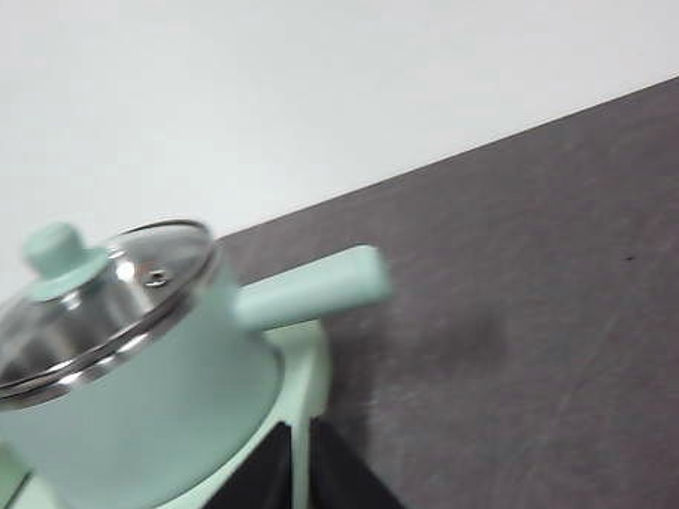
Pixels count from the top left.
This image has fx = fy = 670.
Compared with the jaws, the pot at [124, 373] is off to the left.
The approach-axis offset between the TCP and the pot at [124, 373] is 17.1 centimetres.
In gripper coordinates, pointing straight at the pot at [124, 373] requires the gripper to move down.
